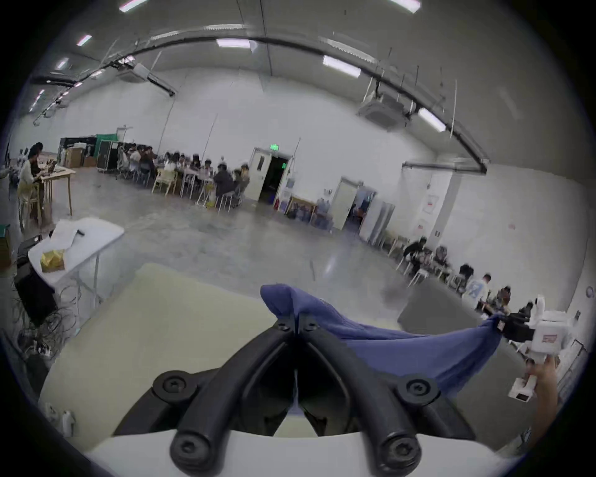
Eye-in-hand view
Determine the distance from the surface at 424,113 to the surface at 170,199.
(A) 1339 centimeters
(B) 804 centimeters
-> (B) 804 centimeters
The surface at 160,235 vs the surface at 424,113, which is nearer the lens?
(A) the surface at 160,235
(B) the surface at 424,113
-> (A) the surface at 160,235
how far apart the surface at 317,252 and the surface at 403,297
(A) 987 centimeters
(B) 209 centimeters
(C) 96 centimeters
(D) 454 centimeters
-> (B) 209 centimeters
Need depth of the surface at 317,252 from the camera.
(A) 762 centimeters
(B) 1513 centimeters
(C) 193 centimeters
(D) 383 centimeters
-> (D) 383 centimeters
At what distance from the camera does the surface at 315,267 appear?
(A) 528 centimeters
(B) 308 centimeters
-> (B) 308 centimeters
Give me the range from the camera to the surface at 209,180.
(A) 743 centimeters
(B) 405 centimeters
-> (B) 405 centimeters
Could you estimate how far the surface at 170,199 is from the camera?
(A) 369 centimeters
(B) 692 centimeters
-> (A) 369 centimeters
